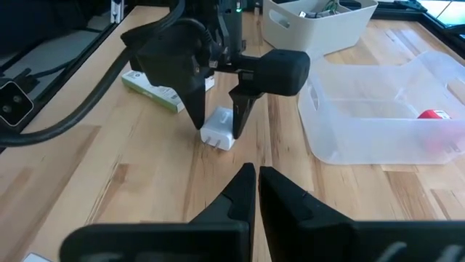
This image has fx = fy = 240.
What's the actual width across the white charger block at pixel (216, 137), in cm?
It's about 3.7 centimeters across.
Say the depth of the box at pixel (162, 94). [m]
0.334 meters.
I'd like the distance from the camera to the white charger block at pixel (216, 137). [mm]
Roughly 277 millimeters.
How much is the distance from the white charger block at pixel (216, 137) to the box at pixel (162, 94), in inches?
Looks like 4.6 inches.
